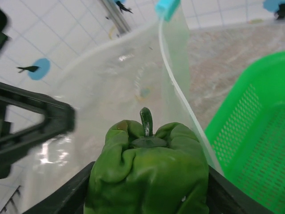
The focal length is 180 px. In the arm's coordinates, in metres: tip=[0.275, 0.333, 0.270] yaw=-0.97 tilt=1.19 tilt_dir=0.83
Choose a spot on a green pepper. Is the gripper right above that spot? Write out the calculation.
Green pepper: at (146, 174)
Going straight down, the gripper lands at: (148, 171)
Gap right in the image ≈ 0.013 m
Gap up in the image ≈ -0.010 m
Image right, in the arm's axes = (cos(yaw), sin(yaw)) = (cos(-0.97), sin(-0.97)) = (0.565, -0.825)
Image up, in the arm's axes = (-sin(yaw), cos(yaw)) = (0.825, 0.565)
Move = gap right · image right + gap up · image up = 0.013 · (0.565, -0.825) + (-0.010) · (0.825, 0.565) = (-0.001, -0.016) m
Target = tip + move = (0.275, 0.333) + (-0.001, -0.016) = (0.274, 0.317) m
Length of the move = √((-0.001)² + (-0.016)²) = 0.016 m
Lined up (within 0.02 m)? 0.016 < 0.02, so yes
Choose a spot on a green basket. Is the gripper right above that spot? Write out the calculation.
Green basket: at (258, 134)
Going straight down, the gripper lands at: (148, 171)
Gap right in the image ≈ 0.087 m
Gap up in the image ≈ 0.127 m
Image right, in the arm's axes = (cos(yaw), sin(yaw)) = (cos(-0.97), sin(-0.97)) = (0.565, -0.825)
Image up, in the arm's axes = (-sin(yaw), cos(yaw)) = (0.825, 0.565)
Move = gap right · image right + gap up · image up = 0.087 · (0.565, -0.825) + 0.127 · (0.825, 0.565) = (0.154, 0.000) m
Target = tip + move = (0.275, 0.333) + (0.154, 0.000) = (0.429, 0.333) m
Length of the move = √(0.154² + 0.000²) = 0.154 m
Lined up (within 0.02 m)? 0.154 ≥ 0.02, so no
